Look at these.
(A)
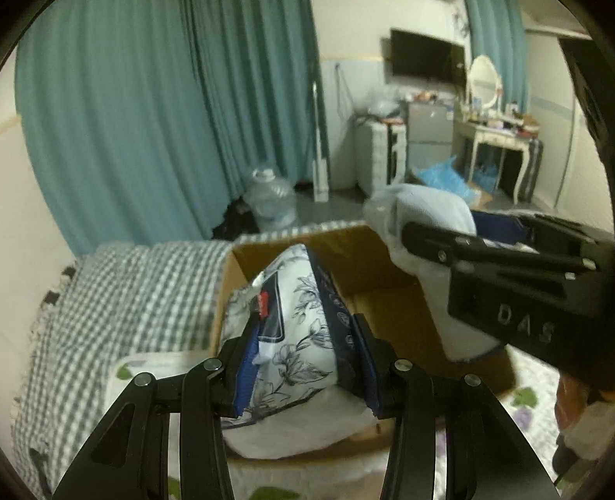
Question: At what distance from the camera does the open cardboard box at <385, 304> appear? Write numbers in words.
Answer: Two hundred eighty-one millimetres

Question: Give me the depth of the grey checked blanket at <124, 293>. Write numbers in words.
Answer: Three hundred forty-six millimetres

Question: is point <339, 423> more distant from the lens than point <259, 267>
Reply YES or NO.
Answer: NO

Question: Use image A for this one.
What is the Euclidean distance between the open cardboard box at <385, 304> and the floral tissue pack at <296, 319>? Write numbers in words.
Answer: Two hundred thirteen millimetres

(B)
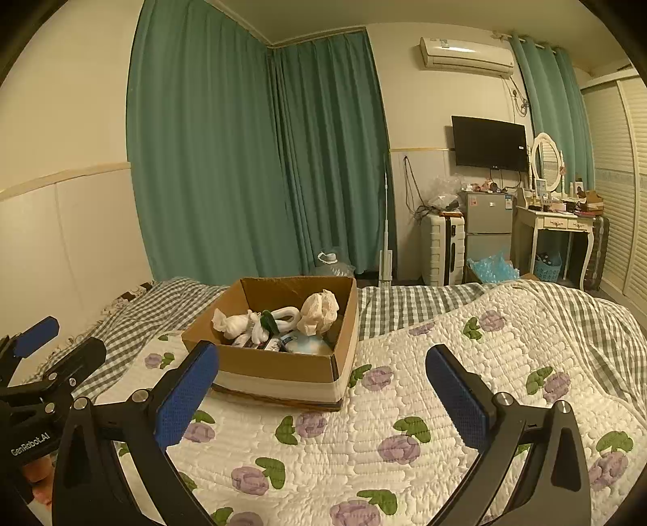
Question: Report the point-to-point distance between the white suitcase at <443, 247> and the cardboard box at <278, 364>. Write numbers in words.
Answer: One thousand six hundred thirty-three millimetres

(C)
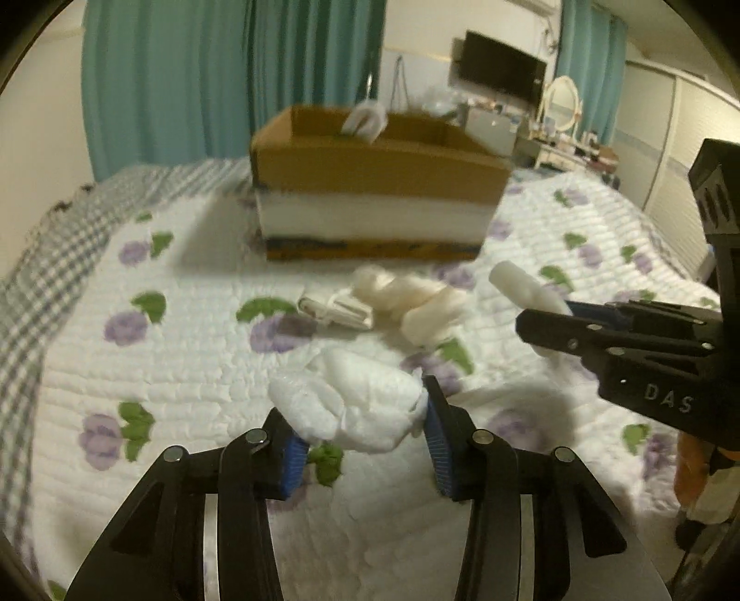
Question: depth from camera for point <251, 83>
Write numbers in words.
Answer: One thousand three hundred seventy-four millimetres

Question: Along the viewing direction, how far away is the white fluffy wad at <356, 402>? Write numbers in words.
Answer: Ninety-three millimetres

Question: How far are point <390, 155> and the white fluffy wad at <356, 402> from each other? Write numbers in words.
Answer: One hundred seventy-three millimetres

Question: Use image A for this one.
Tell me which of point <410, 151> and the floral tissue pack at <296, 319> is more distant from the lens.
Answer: Point <410, 151>

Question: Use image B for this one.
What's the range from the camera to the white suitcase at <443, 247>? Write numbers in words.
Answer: One thousand six hundred one millimetres

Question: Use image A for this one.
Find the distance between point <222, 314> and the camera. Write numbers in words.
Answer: One hundred seventy-nine millimetres

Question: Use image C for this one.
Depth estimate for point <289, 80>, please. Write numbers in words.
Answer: One thousand four hundred sixty-seven millimetres

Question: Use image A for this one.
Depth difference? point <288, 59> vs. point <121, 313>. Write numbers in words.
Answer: One thousand one hundred twenty-six millimetres

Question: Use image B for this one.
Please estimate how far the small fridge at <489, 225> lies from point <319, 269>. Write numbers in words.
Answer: One thousand two hundred sixty-seven millimetres

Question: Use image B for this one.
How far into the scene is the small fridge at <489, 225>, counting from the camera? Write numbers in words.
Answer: One thousand four hundred seventy-eight millimetres

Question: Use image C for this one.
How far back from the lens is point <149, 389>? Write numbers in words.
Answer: One hundred fifty millimetres

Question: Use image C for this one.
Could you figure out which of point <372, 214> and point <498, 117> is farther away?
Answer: Point <498, 117>

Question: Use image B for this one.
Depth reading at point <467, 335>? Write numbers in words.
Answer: Three hundred eighteen millimetres

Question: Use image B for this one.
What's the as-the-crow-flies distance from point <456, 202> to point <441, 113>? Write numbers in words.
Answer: Eight hundred twenty millimetres

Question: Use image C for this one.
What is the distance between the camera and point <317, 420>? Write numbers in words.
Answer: Eighty-five millimetres

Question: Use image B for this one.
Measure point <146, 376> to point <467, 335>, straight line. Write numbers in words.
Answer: Five hundred fifty-six millimetres

